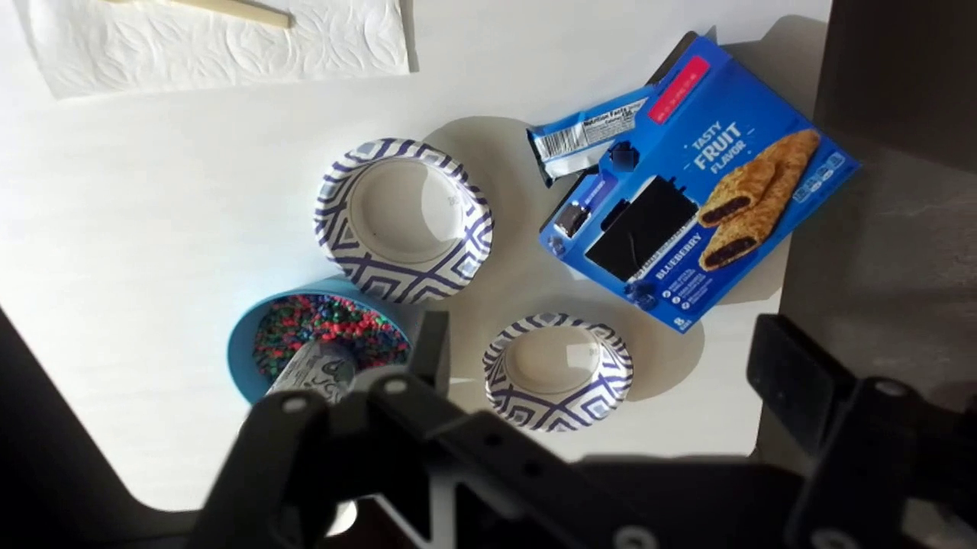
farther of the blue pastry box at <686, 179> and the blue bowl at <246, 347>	the blue bowl
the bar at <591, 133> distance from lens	17 inches
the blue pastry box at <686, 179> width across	8 inches
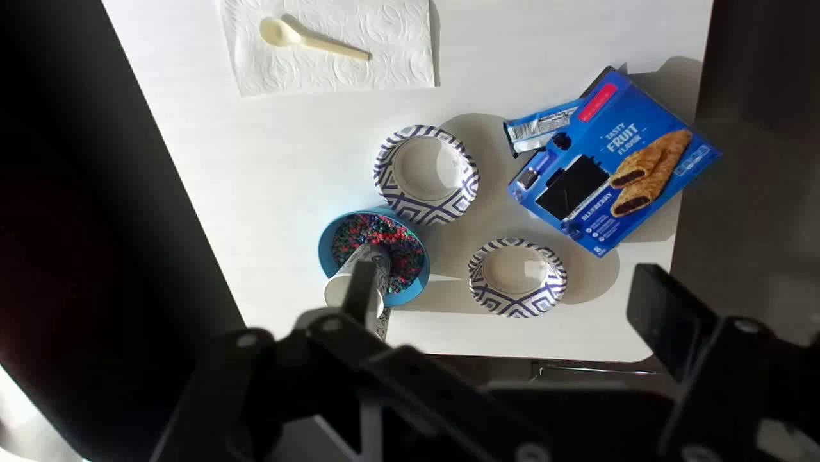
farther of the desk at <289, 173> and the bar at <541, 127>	the desk
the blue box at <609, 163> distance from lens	23 inches
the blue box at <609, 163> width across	8 inches
